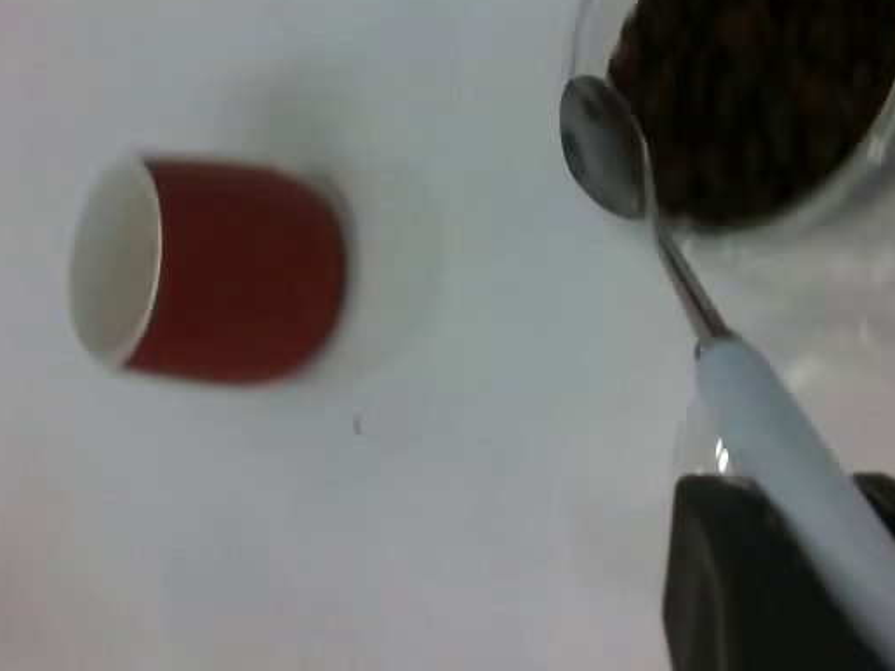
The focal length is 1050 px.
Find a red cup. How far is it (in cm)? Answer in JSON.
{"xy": [209, 266], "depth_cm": 38.8}
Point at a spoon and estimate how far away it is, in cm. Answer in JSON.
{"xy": [775, 445], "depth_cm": 11.7}
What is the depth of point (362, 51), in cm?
44.4
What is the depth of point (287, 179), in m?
0.439
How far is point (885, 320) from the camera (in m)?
0.277
